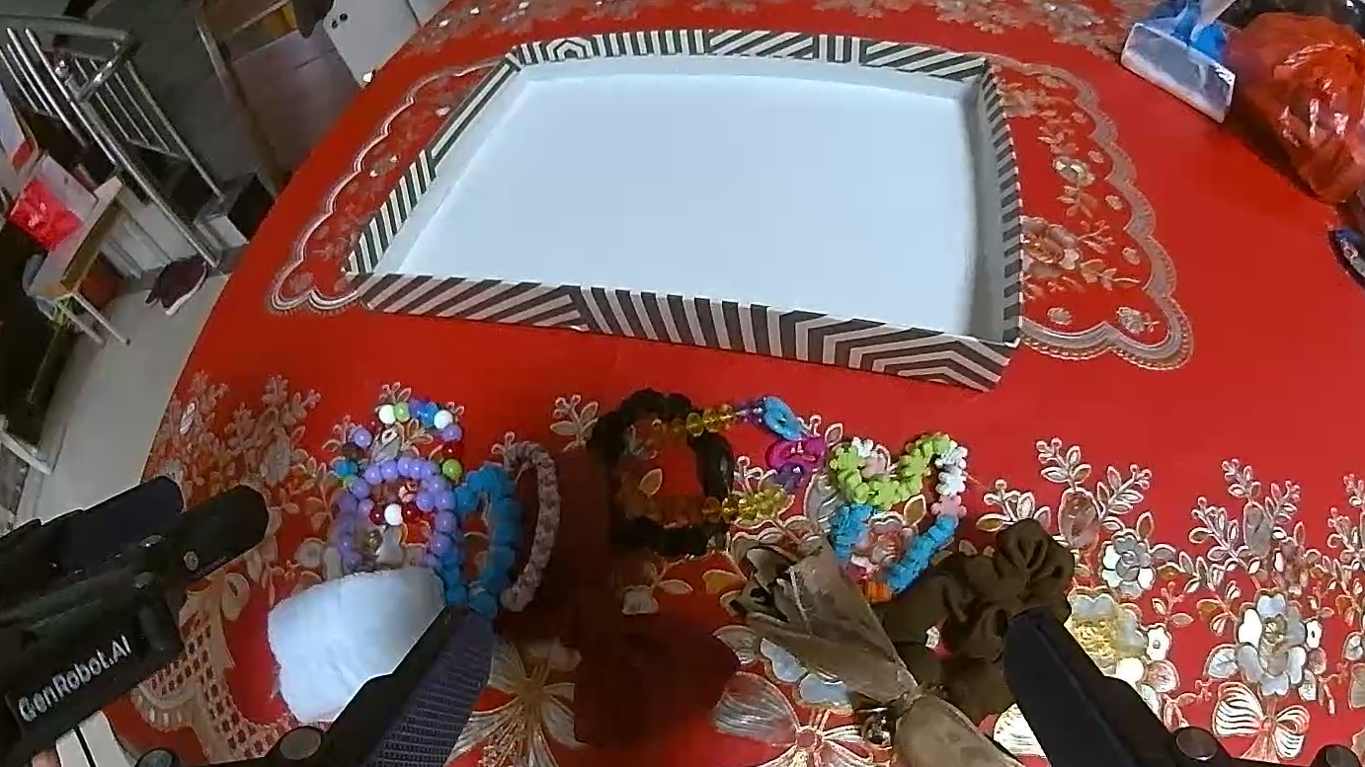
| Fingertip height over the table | 87 mm |
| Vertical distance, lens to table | 219 mm |
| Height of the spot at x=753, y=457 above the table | 0 mm |
